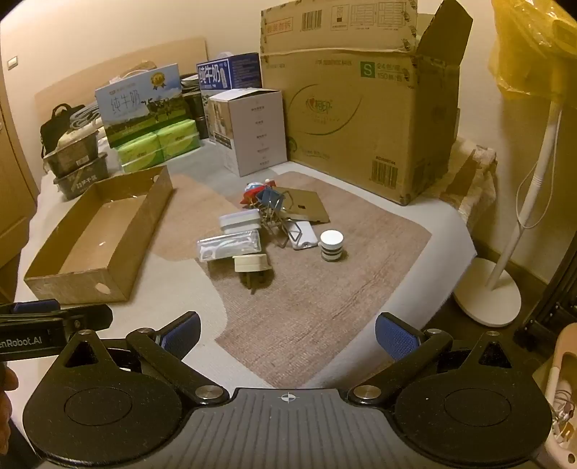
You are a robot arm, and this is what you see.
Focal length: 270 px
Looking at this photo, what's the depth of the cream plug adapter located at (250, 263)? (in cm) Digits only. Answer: 33.2
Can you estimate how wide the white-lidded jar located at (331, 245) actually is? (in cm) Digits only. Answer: 3.2
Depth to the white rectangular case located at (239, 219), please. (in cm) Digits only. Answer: 38.1
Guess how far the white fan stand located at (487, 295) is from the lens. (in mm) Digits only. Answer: 796
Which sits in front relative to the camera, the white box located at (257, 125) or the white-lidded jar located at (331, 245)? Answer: white-lidded jar
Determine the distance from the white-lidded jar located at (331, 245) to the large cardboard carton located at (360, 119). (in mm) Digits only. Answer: 252
